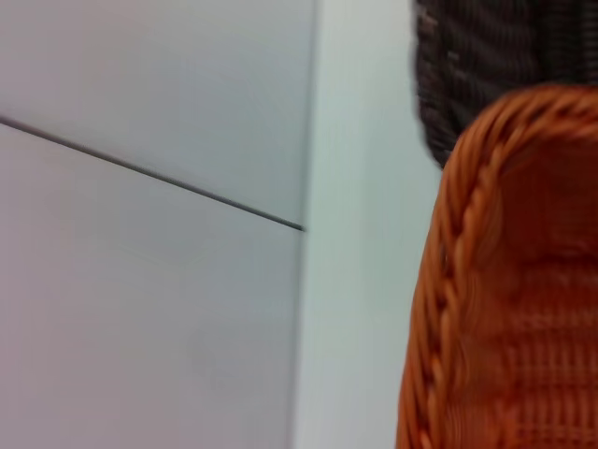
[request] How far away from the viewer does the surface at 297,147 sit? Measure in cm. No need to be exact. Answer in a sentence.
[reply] The range from the camera to the surface at 297,147 is 60 cm.
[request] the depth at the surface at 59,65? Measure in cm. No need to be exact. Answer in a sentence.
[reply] The camera is separated from the surface at 59,65 by 43 cm.
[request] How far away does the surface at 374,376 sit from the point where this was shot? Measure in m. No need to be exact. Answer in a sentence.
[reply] Looking through the camera, the surface at 374,376 is about 0.46 m away.
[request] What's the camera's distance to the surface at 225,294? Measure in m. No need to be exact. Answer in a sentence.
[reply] From where the picture was taken, the surface at 225,294 is about 0.49 m away.
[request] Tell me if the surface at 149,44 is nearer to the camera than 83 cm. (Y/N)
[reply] Y
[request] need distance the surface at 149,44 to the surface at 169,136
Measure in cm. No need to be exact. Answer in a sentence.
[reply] Between the surface at 149,44 and the surface at 169,136, the distance is 8 cm.
